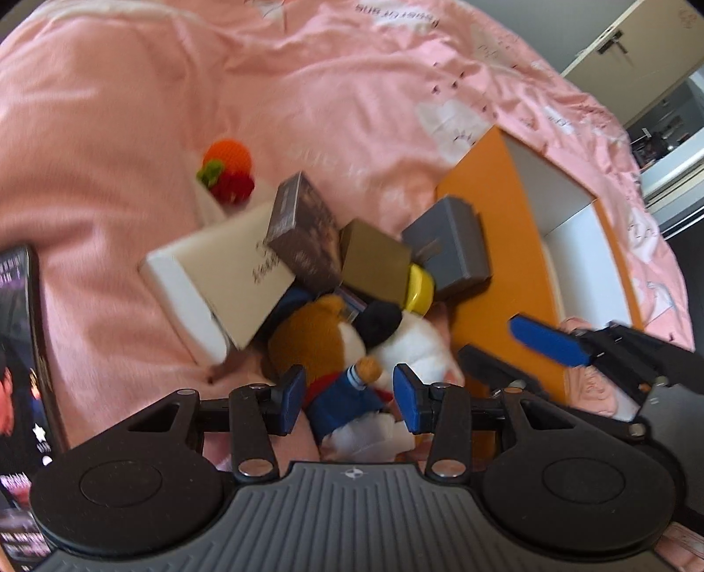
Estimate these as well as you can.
[request] Of the point at (229, 238) and the point at (262, 438), which is a longer way from the camera?
[reply] The point at (229, 238).
[request] Guess how far the point at (489, 71) is from the lens. I need it in metres.
[reply] 0.498 meters.
[request] How far does the camera sit from the boxes at (247, 260)? I need it in metres.
[reply] 0.166 meters.
[request] How far is the boxes at (247, 260) to the point at (390, 306)? I need it in metres.
[reply] 0.096 meters.
[request] Compute the depth of the point at (380, 328) in camera coordinates. I need it in metres.
[reply] 0.207 meters.
[request] Range to the point at (518, 365)? I need it in metres.
[reply] 0.201 meters.
[request] How far does the point at (390, 306) lie from the point of view of this shot? I need it in metres.
[reply] 0.213 meters.
